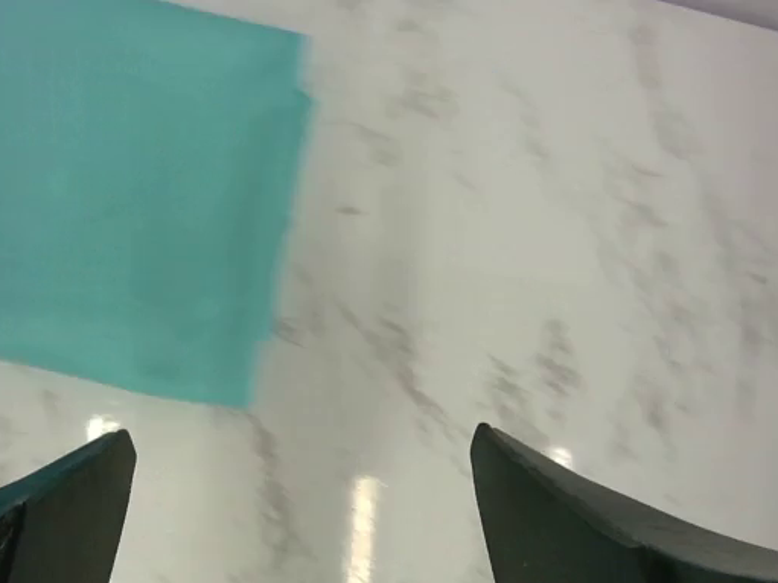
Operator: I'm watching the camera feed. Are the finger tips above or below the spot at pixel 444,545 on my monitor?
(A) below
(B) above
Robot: (B)
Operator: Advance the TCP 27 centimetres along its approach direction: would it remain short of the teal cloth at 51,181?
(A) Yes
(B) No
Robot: (B)
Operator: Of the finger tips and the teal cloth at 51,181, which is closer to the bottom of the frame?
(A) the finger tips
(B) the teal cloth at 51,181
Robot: (A)
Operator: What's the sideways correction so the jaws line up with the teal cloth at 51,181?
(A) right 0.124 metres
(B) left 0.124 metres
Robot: (B)
